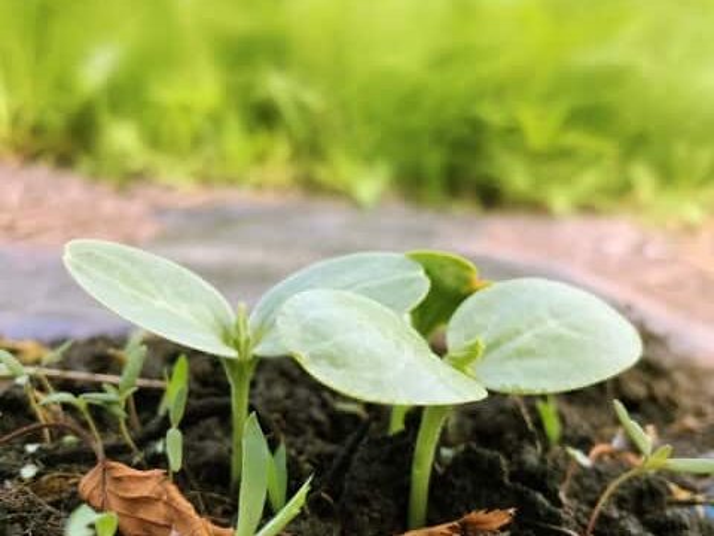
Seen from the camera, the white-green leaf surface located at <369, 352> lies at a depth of 0.273m.
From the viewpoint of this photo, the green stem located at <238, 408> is 0.313m away.
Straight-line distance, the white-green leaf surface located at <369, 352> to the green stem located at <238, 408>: 0.050m.
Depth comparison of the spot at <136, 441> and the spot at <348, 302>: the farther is the spot at <136, 441>.
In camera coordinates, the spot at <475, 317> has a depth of 0.310m.
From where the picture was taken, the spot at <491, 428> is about 0.359m away.
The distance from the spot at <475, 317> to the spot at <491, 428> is 0.056m.
